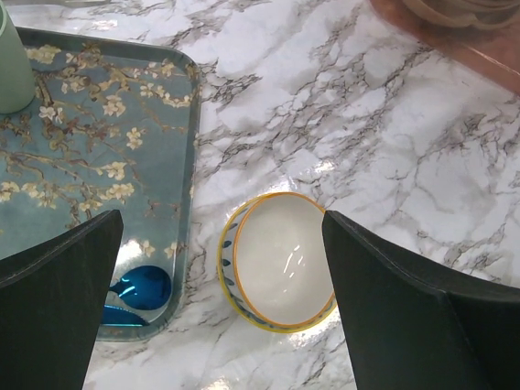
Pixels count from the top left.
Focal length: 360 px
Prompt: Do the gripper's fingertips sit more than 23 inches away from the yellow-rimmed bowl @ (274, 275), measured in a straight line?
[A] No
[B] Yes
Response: A

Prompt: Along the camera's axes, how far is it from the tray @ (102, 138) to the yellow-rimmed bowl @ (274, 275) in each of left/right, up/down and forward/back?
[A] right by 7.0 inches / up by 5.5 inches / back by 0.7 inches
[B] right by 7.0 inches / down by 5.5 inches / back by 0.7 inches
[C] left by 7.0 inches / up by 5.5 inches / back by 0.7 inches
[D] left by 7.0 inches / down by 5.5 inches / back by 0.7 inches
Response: B

